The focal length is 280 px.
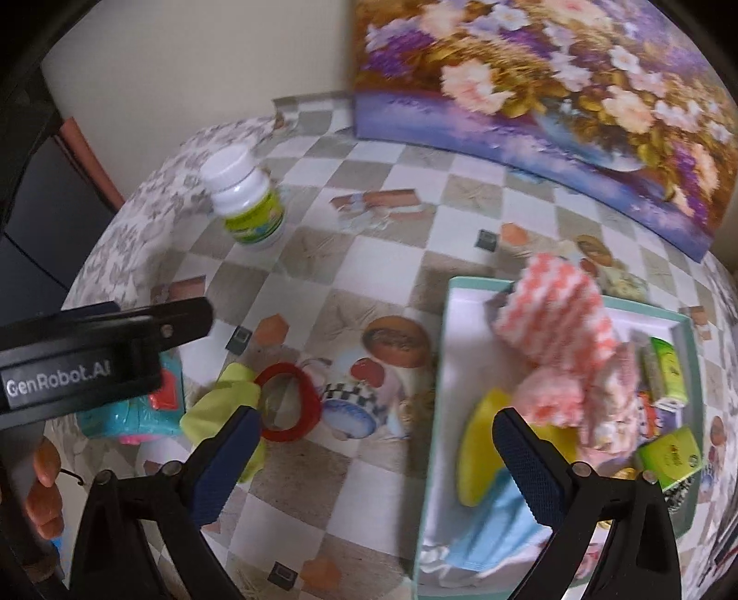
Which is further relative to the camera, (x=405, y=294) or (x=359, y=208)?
(x=359, y=208)

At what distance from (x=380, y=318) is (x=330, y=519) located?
16.0 cm

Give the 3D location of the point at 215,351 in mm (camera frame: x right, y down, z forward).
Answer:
(-143, 23, 227)

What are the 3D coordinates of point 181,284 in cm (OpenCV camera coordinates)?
(-21.7, -4.7, 26.5)

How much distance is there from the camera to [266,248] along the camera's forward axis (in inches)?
10.58

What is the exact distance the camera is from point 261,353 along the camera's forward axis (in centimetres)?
22.2

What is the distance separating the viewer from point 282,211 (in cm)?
26.2

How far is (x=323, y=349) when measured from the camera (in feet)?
0.719

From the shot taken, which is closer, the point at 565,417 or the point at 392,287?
the point at 565,417

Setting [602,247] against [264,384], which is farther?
[602,247]

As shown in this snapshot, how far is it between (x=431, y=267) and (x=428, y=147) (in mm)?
201

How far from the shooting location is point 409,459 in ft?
0.592

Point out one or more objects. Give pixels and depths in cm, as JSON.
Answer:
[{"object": "yellow sponge", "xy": [480, 443], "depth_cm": 14.9}, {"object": "mint box", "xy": [470, 357], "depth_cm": 20.2}, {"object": "blue face mask", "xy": [489, 531], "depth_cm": 11.4}, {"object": "pink-and-white cloth", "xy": [558, 319], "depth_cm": 16.4}]

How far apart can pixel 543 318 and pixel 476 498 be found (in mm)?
128

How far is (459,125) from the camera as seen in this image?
0.278m

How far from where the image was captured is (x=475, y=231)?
0.830 feet

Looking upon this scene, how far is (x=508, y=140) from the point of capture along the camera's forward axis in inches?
10.50

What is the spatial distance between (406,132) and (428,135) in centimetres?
3.0
